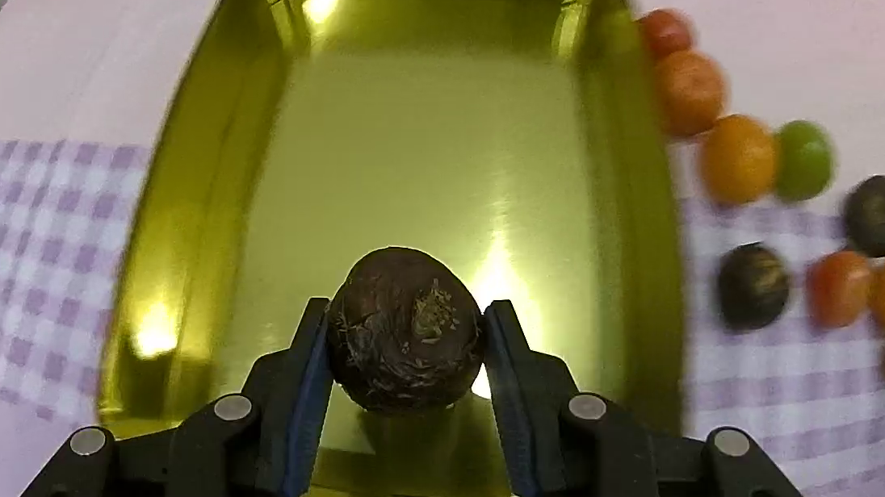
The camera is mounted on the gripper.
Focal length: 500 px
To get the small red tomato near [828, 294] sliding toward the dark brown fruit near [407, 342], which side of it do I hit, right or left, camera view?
right
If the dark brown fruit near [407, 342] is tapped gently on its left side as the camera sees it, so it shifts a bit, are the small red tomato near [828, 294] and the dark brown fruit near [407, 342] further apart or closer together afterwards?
closer together
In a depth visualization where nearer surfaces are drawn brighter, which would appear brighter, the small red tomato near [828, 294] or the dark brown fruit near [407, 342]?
the dark brown fruit
